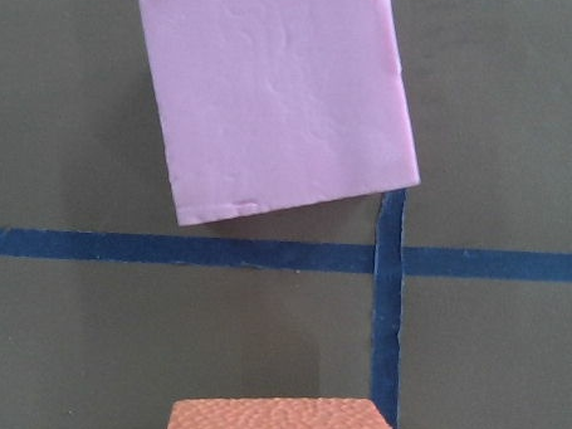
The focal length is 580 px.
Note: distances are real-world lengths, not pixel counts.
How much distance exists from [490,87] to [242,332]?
0.390 ft

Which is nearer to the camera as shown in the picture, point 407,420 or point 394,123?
point 394,123

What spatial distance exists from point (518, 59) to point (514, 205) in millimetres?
50

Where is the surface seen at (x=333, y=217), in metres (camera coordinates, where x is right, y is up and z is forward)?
(0.016, -0.001, 0.201)

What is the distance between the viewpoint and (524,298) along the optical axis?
205mm

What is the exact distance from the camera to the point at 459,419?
203mm

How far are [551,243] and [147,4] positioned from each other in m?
0.15

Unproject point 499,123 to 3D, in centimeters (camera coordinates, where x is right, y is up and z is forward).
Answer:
(7.2, 3.1, 20.5)

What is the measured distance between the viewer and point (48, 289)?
0.20 meters

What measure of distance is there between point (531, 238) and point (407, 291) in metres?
0.04

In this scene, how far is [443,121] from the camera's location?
0.669 ft

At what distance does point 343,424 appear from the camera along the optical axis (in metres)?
0.15

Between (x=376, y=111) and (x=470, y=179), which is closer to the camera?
(x=376, y=111)

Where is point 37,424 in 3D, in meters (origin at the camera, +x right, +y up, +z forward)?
(-0.085, -0.072, 0.195)

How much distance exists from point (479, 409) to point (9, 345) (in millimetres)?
162

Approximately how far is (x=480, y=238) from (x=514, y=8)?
0.260 feet

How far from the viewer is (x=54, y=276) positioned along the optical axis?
7.69 inches

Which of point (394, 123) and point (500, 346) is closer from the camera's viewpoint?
point (394, 123)

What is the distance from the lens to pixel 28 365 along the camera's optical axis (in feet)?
0.64

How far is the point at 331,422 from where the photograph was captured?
15.6cm

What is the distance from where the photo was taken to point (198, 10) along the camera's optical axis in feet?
0.46
